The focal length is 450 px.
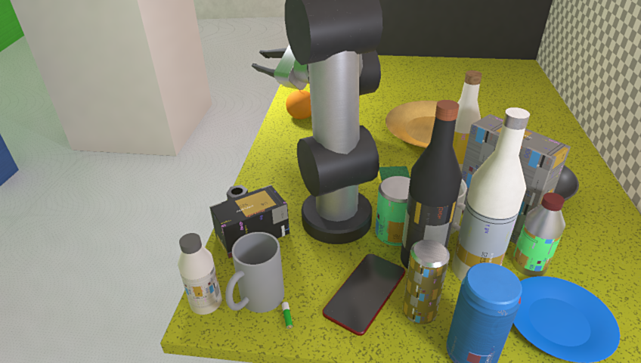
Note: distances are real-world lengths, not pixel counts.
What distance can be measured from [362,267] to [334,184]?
0.492 feet

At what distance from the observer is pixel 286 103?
1178 millimetres

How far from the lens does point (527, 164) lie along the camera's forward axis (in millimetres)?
730

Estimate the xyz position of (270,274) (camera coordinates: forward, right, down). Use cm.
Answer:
(66.5, -7.4, 13.9)

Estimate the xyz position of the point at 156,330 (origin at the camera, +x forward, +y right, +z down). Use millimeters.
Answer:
(1420, -519, 473)

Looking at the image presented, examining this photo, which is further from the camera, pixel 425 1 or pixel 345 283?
pixel 425 1

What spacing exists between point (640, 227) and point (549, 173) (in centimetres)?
29.3

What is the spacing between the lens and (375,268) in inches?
30.06

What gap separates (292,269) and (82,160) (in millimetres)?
1842

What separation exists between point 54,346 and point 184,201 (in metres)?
0.739

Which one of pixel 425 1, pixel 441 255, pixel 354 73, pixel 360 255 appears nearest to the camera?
pixel 441 255

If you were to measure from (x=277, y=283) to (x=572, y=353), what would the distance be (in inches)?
17.00

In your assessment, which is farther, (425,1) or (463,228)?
(425,1)

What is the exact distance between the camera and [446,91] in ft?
4.356

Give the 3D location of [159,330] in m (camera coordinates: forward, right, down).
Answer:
(1.420, -0.512, 0.473)

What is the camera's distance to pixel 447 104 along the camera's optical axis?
61.1 centimetres

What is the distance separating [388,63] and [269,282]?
1045mm

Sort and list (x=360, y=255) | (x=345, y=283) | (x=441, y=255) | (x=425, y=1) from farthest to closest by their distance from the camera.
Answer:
(x=425, y=1)
(x=360, y=255)
(x=345, y=283)
(x=441, y=255)

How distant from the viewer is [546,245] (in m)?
0.709

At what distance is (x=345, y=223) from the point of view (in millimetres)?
817

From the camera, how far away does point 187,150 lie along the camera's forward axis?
89.27 inches

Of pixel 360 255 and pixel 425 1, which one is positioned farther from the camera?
pixel 425 1

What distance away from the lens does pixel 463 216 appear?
27.68 inches
